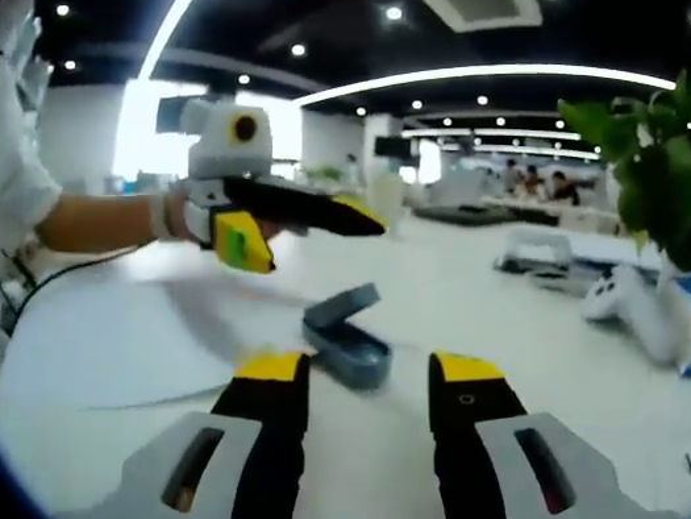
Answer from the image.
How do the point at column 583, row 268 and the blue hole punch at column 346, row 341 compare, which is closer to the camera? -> blue hole punch at column 346, row 341
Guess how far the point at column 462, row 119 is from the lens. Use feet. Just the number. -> 17.2
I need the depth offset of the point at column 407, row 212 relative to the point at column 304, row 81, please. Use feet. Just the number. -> -11.4
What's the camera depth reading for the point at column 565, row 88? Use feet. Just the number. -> 10.1
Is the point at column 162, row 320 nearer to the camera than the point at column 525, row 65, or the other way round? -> point at column 162, row 320
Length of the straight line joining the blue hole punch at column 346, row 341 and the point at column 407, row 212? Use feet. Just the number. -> 2.8
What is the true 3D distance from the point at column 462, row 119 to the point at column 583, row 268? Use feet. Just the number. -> 20.5
